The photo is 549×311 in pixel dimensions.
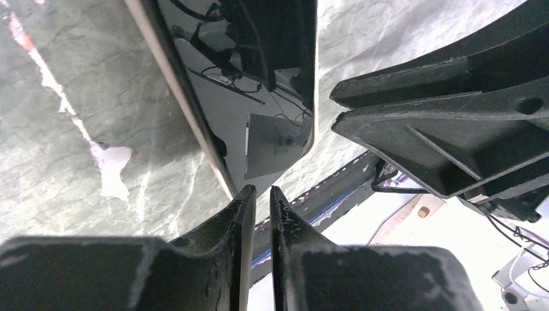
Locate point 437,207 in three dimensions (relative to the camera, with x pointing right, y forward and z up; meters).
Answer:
(0.483, 0.816, -0.146)

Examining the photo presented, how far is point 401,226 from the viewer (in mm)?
800

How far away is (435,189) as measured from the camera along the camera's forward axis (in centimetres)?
16.6

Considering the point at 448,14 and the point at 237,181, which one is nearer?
the point at 237,181

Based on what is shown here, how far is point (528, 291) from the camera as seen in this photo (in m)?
0.651

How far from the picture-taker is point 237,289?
0.080 meters

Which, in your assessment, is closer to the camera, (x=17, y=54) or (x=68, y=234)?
(x=17, y=54)

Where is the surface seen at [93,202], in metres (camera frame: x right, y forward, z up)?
(-0.084, 0.129, -0.021)

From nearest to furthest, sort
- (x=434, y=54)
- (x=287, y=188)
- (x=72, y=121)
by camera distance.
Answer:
(x=72, y=121)
(x=434, y=54)
(x=287, y=188)

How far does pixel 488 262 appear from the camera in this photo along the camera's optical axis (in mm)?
714

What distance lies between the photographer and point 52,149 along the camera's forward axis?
0.343ft

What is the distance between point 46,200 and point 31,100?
0.149 feet

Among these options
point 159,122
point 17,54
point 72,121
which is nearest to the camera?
point 17,54

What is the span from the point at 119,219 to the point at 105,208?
12mm

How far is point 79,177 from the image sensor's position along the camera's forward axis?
4.64 inches

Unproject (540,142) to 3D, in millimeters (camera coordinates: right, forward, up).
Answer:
(120, 125, 6)

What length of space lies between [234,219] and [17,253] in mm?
65

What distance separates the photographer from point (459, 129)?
0.137 metres

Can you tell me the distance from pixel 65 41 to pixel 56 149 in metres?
0.041

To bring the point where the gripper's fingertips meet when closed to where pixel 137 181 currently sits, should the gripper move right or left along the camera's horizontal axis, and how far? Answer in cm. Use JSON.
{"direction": "left", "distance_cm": 6.2}

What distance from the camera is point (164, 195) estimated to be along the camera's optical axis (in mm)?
156

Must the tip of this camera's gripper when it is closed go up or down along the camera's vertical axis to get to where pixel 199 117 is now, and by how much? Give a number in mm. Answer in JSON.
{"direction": "up", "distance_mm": 35}

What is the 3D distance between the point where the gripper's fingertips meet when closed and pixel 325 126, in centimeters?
9.9

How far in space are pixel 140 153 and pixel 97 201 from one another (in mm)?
30

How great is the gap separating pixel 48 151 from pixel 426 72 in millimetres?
176

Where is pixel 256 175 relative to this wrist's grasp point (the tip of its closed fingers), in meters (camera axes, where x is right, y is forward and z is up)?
(-0.005, 0.026, 0.006)

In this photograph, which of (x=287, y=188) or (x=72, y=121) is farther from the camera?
(x=287, y=188)
